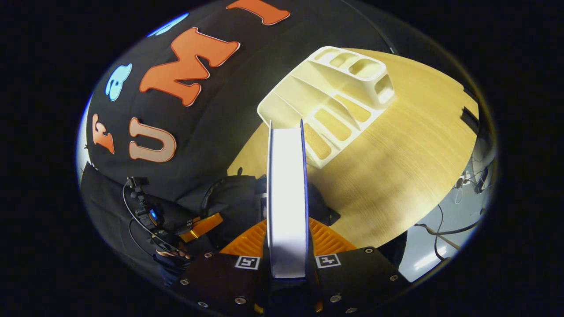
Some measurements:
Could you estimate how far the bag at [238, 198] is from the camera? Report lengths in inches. 11.6 inches
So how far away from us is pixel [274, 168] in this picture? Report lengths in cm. 12.5 centimeters
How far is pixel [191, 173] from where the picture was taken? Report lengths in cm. 77.6 centimeters
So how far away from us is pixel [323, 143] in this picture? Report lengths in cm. 41.2 centimeters
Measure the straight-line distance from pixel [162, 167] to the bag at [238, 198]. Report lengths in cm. 69.8 centimeters
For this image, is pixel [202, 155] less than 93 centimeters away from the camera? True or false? true
